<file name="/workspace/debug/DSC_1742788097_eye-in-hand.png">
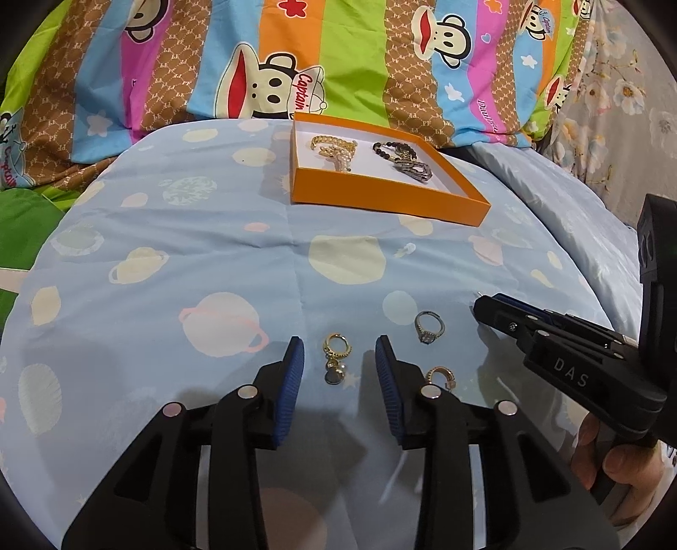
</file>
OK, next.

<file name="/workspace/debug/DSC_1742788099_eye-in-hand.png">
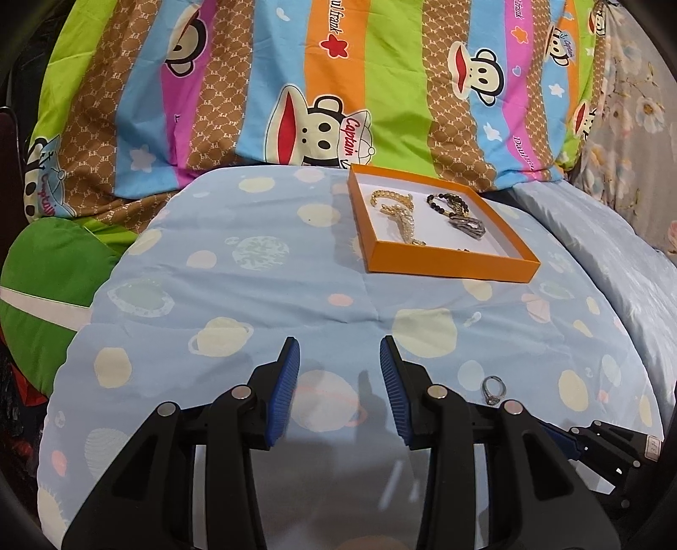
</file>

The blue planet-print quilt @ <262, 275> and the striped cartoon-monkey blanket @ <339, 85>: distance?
44.3 cm

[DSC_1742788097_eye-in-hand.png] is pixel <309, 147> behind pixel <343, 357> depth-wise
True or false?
True

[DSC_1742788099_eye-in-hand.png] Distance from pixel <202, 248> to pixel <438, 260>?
22.1 cm

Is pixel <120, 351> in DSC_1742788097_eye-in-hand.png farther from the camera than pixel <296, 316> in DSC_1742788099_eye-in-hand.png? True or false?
False

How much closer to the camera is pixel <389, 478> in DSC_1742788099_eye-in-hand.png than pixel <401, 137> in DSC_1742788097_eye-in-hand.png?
26.5 cm

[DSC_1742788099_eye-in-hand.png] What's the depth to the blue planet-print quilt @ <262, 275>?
20.9 cm

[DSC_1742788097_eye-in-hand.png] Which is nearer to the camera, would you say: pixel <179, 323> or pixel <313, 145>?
Pixel <179, 323>

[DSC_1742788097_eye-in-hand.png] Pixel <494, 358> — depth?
14.8 cm

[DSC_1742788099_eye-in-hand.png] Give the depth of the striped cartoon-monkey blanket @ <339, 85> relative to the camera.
42.4 cm

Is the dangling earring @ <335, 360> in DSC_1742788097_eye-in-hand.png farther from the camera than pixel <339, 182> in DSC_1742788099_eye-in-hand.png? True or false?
False

